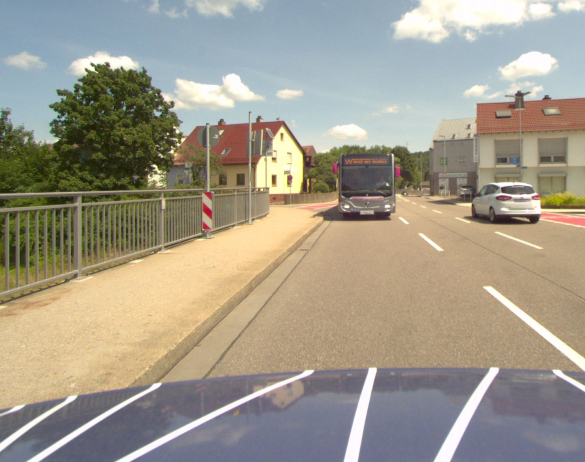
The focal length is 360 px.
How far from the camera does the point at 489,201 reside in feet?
42.2

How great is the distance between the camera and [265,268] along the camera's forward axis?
23.7ft

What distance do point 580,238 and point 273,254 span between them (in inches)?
340

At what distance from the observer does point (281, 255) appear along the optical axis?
8447 millimetres

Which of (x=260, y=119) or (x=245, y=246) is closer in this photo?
(x=245, y=246)

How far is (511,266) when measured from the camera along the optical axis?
6.46 m

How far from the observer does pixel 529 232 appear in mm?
10618

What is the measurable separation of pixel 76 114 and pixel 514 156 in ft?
108

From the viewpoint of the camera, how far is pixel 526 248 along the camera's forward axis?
8.02 metres

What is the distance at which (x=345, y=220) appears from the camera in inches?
664

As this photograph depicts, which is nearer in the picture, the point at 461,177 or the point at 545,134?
the point at 545,134

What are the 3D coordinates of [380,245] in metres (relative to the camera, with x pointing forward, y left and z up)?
(9.68, -2.46, -0.43)

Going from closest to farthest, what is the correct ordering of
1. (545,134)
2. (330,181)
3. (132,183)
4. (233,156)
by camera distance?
(545,134), (132,183), (233,156), (330,181)

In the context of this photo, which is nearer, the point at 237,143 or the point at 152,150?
the point at 152,150

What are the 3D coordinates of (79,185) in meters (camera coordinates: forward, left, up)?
(28.26, 13.96, 3.29)

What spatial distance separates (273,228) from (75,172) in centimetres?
2138

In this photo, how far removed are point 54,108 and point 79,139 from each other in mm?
3326

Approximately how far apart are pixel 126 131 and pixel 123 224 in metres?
24.0

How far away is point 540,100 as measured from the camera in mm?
28115

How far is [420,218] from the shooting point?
652 inches

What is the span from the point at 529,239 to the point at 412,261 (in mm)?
4665

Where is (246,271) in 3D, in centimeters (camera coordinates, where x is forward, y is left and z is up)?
(706, 75, -72)

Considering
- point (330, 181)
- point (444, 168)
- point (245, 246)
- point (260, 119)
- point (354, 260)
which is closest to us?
point (354, 260)
